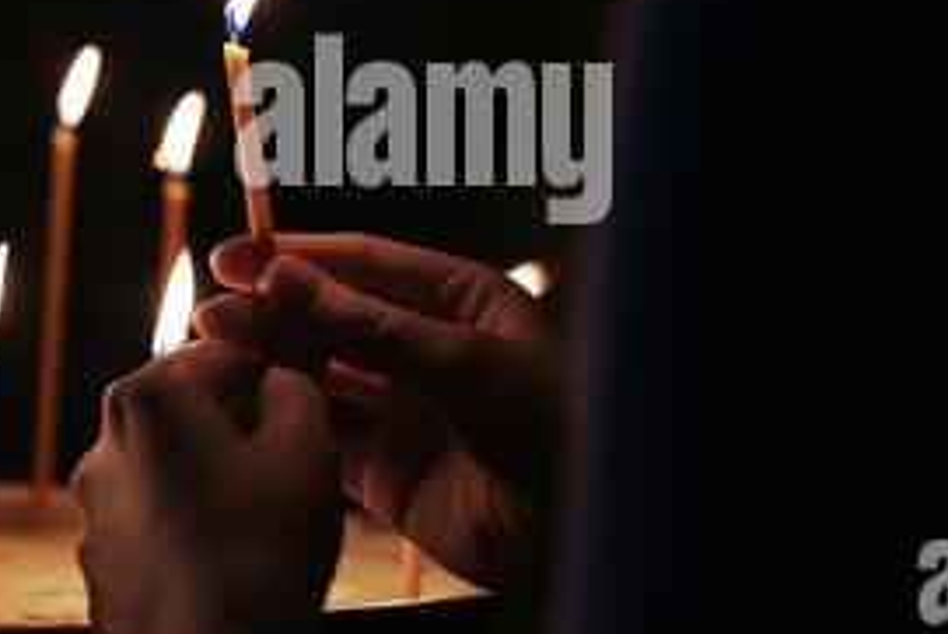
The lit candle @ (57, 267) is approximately 0.006 metres in width.
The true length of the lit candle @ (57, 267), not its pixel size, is 0.172 metres.
